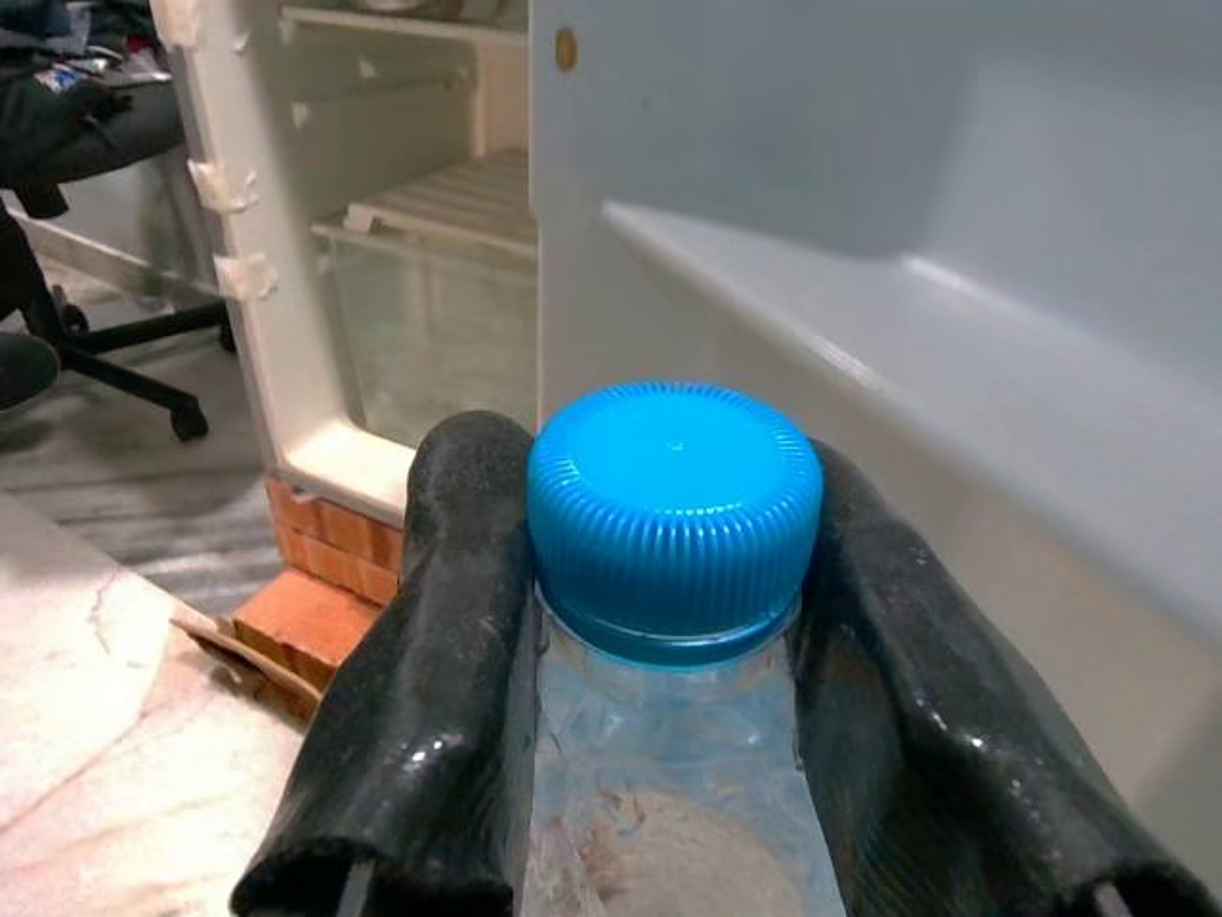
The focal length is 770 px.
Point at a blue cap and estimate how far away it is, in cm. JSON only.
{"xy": [673, 490], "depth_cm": 6.9}
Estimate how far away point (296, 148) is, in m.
0.681
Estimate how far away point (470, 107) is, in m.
0.864
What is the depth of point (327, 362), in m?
0.795
